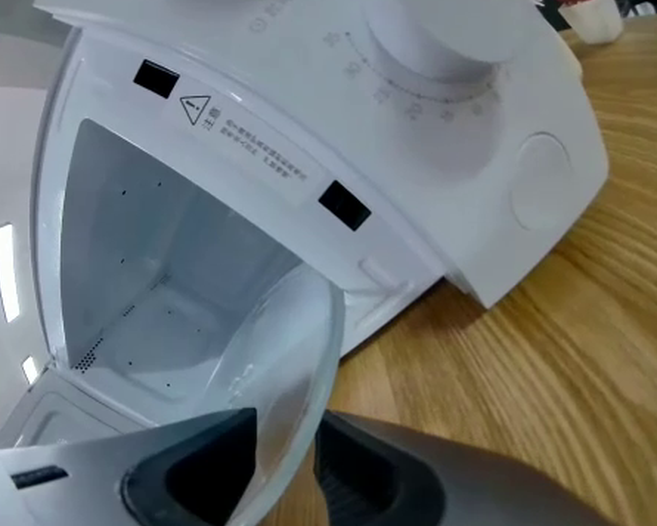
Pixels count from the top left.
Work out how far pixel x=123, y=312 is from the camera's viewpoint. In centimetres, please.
~23.7 cm
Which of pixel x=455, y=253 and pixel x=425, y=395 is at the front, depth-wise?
pixel x=455, y=253
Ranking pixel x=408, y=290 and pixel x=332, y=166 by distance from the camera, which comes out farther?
pixel x=408, y=290
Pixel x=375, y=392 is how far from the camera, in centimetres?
~12.0 cm
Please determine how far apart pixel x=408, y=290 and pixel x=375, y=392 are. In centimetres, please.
~6.3 cm
